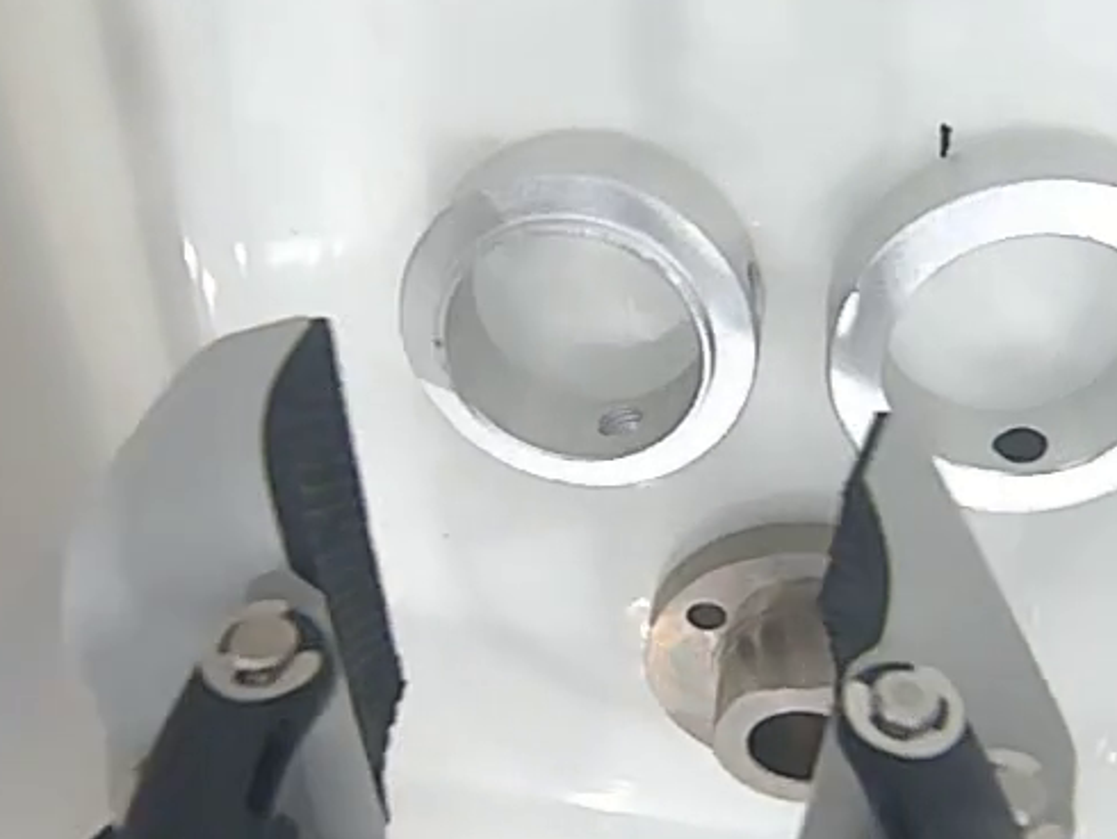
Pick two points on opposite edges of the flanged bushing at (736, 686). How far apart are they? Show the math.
True span: about 4.2 cm
Opposite edges: (736, 527), (736, 780)
Span in pixels = 780 - 527 = 253 px
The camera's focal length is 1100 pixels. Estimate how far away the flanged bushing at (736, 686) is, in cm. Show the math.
Distance from the camera = focal length * true span / span in pixels = 1100 * 4.2 / 253 = 18.3 cm
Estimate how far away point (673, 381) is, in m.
0.163
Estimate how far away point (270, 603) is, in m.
0.097
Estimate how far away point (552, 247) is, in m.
0.155
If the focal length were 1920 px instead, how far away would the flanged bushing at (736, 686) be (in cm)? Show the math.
Distance from the camera = focal length * true span / span in pixels = 1920 * 4.2 / 253 = 31.9 cm
